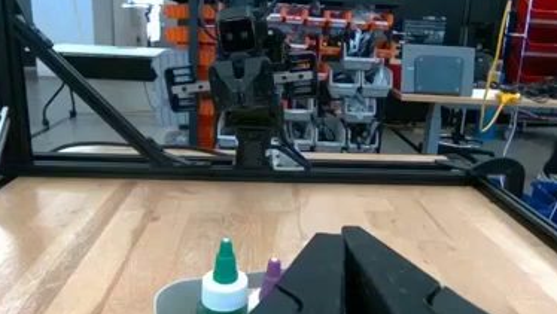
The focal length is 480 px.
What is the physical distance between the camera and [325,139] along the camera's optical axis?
2.366 m

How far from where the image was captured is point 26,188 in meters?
0.700

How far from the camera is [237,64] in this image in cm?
56.8

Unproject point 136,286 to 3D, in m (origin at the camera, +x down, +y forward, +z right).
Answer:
(0.123, 0.462, -0.134)

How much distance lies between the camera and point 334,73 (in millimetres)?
2256

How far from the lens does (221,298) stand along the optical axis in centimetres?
28.4

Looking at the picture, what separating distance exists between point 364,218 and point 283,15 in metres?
1.739

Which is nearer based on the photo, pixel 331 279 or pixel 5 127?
pixel 331 279

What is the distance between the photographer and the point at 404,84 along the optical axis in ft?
7.565

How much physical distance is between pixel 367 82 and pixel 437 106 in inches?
18.42

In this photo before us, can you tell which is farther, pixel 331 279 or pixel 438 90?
pixel 438 90

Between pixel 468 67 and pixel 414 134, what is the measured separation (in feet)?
4.857

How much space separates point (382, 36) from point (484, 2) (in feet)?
8.534

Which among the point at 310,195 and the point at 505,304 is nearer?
the point at 505,304

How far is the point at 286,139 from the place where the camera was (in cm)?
79.2

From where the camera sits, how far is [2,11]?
2.216 ft

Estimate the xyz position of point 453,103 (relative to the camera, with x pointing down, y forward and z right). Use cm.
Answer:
(-25.1, 223.5, 82.0)

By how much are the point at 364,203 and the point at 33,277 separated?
1.406 feet

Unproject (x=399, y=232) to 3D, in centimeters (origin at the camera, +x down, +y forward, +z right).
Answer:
(9.5, 60.0, 15.2)

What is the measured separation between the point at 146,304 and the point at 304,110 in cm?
192.4

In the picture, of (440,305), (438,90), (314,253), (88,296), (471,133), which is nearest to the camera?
(440,305)

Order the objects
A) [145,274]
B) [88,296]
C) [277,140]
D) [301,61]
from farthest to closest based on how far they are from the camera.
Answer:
[277,140]
[301,61]
[145,274]
[88,296]

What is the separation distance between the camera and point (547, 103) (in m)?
2.276
